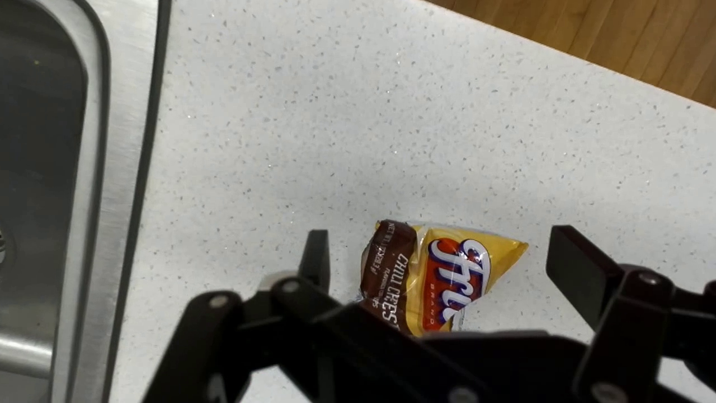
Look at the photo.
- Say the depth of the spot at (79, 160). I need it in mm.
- 306 mm
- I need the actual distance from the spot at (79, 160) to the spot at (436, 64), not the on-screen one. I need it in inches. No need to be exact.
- 11 in
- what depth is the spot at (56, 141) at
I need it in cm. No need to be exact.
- 41 cm
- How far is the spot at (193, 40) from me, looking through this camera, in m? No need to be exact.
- 0.29 m
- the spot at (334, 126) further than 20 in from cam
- no
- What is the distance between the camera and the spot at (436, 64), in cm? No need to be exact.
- 30 cm
